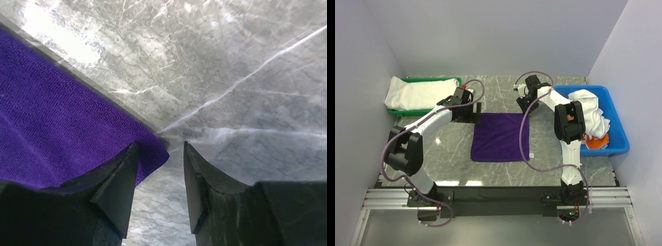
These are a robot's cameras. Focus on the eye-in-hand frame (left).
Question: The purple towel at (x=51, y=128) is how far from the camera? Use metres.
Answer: 0.148 m

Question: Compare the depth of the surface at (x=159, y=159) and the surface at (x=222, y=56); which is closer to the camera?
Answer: the surface at (x=222, y=56)

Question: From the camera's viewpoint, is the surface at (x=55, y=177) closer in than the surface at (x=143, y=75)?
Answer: no

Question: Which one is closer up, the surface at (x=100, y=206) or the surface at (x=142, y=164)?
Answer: the surface at (x=100, y=206)

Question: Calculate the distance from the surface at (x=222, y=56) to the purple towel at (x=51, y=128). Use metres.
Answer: 0.130 m

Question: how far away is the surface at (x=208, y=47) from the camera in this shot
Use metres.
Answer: 0.120 m

